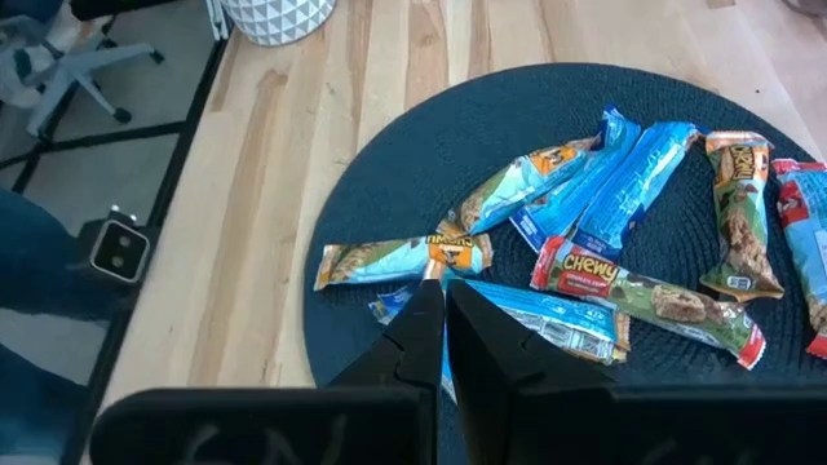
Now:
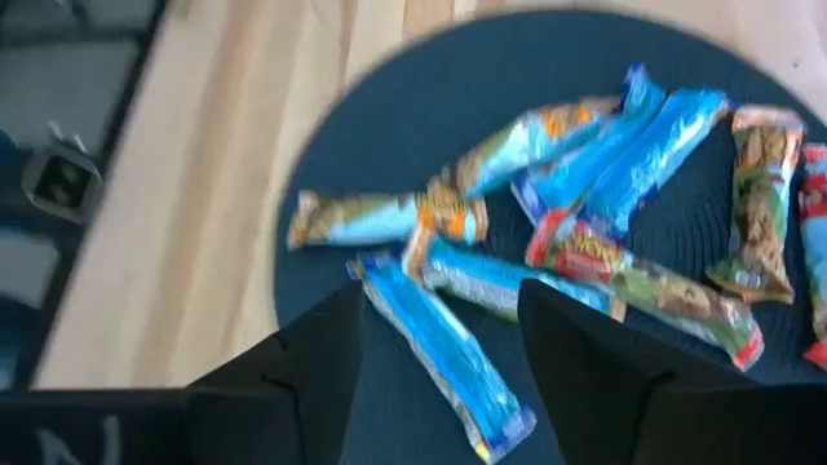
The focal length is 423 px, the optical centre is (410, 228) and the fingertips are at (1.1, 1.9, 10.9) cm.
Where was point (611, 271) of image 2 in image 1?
[609, 285]
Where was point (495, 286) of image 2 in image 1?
[504, 307]
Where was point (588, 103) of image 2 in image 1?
[572, 142]
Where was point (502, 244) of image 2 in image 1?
[507, 272]
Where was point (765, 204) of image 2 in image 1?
[742, 213]
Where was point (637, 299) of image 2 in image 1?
[637, 309]
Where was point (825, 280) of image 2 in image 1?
[811, 278]
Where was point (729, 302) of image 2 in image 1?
[723, 304]
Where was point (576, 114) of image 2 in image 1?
[562, 151]
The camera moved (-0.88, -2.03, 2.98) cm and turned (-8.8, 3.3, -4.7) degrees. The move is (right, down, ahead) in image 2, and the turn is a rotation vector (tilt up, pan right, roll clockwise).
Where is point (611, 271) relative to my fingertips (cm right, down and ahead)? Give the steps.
In image 1: (609, 285)
Lens distortion: small
Without the rotation = (609, 285) rotated by (8.8, -3.3, 4.7) degrees = (575, 234)
Shift in y = 234 − 271 = -37 px
Pixels from centre = 234 − 228 = 6 px
Depth = (focal length × move down − pixels from centre × move ahead) / shift = (423 × (-2.03) − 6 × 2.98) / (-37) = (-858.69 − 17.88) / (-37) = -876.57 / (-37) = 23.7 cm
Right of the camera ≈ 11.4 cm
Down from the camera ≈ 2.5 cm
From the fingertips = (right, down, depth) − fingertips = (11.4, 2.5, 23.7) − (1.1, 1.9, 10.9) = (10.3, 0.6, 12.8) cm
Would the fingertips close on that exact spot? no
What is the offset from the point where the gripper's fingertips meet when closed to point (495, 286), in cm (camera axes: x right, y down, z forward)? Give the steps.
In image 1: (504, 307)
Lens distortion: small
Without the rotation = (504, 307) rotated by (8.8, -3.3, 4.7) degrees = (473, 247)
Shift in y = 247 − 286 = -39 px
Pixels from centre = 247 − 228 = 19 px
Depth = (focal length × move down − pixels from centre × move ahead) / shift = (423 × (-2.03) − 19 × 2.98) / (-39) = (-858.69 − 56.62) / (-39) = -915.31 / (-39) = 23.5 cm
Right of the camera = (x − centre x) × depth / focal length = (495 − 410) × 23.5 / 423 = 4.7 cm
Down from the camera = (y − centre y) × depth / focal length = (286 − 228) × 23.5 / 423 = 3.2 cm
From the fingertips = (right, down, depth) − fingertips = (4.7, 3.2, 23.5) − (1.1, 1.9, 10.9) = (3.6, 1.3, 12.6) cm
Would the fingertips close on that exact spot? no
